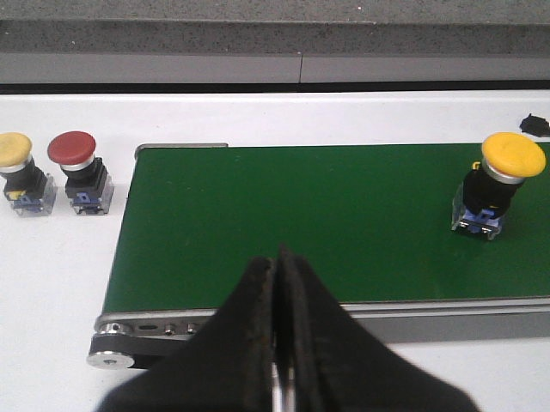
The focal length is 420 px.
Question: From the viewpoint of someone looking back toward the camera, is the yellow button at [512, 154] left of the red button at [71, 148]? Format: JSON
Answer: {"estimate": "yes"}

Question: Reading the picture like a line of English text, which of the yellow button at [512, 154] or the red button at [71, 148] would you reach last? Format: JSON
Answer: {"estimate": "the yellow button"}

